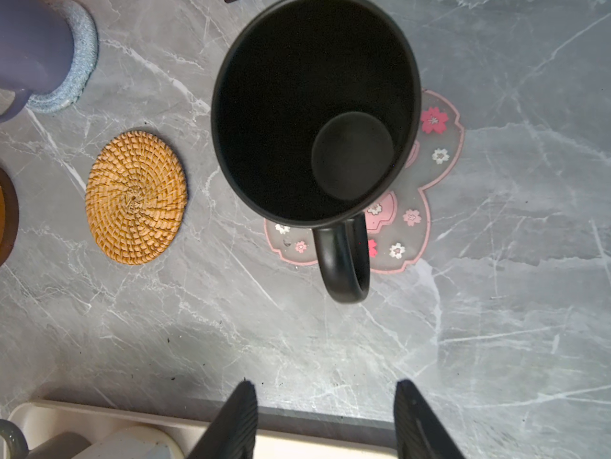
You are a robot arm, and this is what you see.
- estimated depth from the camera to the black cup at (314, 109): 20.3 cm.
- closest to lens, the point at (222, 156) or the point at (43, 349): The point at (222, 156).
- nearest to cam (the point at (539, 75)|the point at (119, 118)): The point at (539, 75).
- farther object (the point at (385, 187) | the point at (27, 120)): The point at (27, 120).
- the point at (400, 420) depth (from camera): 9.1 cm.
